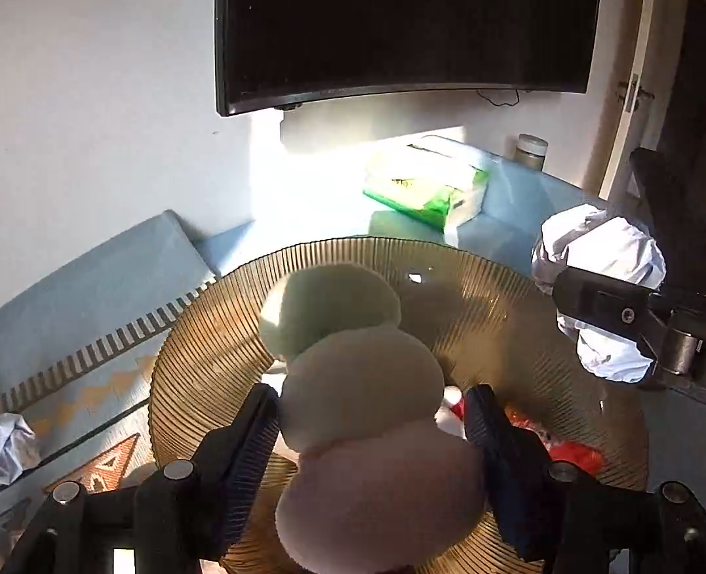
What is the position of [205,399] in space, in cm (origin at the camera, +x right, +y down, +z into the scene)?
(-8.1, 6.2, 20.5)

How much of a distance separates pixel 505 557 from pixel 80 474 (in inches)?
10.17

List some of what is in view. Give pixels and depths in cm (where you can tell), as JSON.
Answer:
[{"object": "ribbed amber glass plate", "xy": [504, 310]}, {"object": "paper ball", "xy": [602, 271]}, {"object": "stick", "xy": [366, 415], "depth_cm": 10.0}]

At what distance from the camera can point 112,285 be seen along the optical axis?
327 mm

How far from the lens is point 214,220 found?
1.383 ft

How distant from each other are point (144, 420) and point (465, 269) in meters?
0.261

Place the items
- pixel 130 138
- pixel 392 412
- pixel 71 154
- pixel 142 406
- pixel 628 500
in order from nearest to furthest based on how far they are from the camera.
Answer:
1. pixel 628 500
2. pixel 392 412
3. pixel 142 406
4. pixel 71 154
5. pixel 130 138

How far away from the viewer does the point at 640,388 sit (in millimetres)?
278

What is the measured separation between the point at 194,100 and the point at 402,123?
1.073 ft

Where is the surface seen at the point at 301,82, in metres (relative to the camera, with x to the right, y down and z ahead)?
(-0.042, -0.164, 0.294)

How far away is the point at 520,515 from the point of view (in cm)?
6.7

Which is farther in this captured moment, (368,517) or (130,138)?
(130,138)

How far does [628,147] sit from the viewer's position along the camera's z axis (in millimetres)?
1343

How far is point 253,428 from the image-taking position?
0.314 ft

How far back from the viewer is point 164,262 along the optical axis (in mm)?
356

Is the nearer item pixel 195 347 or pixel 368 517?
pixel 368 517

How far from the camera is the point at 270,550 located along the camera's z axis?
14.3 cm

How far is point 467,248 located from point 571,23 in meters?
0.604
